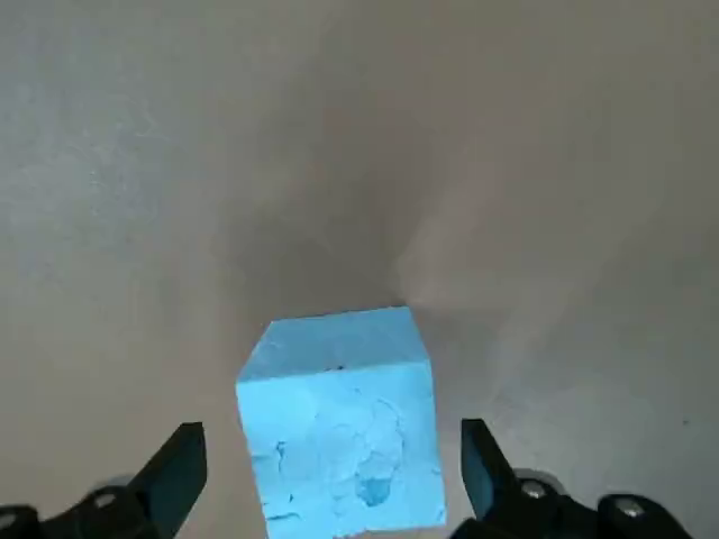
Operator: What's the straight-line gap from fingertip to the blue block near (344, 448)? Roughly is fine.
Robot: 2cm
